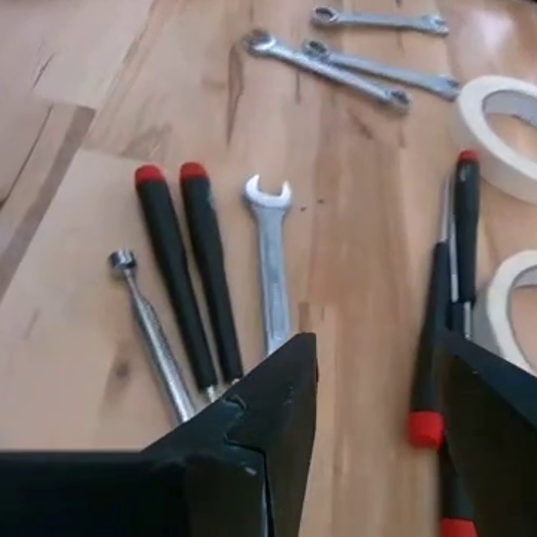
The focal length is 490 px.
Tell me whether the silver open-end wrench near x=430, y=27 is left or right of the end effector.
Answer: Right!
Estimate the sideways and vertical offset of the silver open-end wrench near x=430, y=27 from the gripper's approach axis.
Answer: Right 71 millimeters and up 112 millimeters
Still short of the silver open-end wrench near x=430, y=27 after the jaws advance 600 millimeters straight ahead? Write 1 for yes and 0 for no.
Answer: 0
